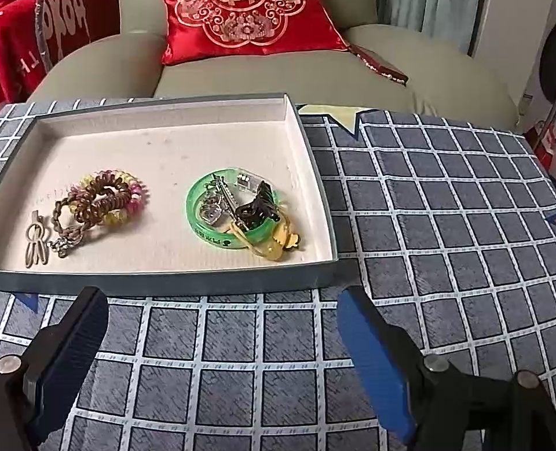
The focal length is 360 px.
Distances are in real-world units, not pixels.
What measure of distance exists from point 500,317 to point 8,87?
992mm

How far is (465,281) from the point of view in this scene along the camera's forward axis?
10.41 inches

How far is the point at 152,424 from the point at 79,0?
1.21m

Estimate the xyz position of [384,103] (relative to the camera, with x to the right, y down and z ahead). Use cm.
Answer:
(19.0, -20.5, 57.2)

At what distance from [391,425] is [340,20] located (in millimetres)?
1042

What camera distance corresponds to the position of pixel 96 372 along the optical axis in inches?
7.86

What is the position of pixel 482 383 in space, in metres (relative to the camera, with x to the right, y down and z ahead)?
(0.054, 0.041, 0.075)

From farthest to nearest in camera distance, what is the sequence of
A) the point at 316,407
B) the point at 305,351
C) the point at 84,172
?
the point at 84,172
the point at 305,351
the point at 316,407

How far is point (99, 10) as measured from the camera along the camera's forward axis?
3.186ft

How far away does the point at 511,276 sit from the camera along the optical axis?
26.8 centimetres

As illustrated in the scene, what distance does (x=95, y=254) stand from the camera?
25.3cm

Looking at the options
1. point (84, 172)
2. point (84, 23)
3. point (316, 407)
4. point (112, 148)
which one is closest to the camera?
point (316, 407)

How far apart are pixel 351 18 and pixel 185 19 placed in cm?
50.1

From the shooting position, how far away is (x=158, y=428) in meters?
0.18

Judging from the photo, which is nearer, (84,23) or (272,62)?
(272,62)

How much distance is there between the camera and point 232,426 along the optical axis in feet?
0.62

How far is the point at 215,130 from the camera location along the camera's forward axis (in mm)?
363

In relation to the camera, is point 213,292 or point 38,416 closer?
point 38,416

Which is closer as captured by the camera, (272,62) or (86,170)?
(86,170)

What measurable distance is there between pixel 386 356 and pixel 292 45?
754 mm

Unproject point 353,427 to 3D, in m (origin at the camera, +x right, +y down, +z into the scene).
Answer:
(0.051, 0.125, 0.193)

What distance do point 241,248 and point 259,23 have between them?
624 mm

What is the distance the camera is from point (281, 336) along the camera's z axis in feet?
0.76
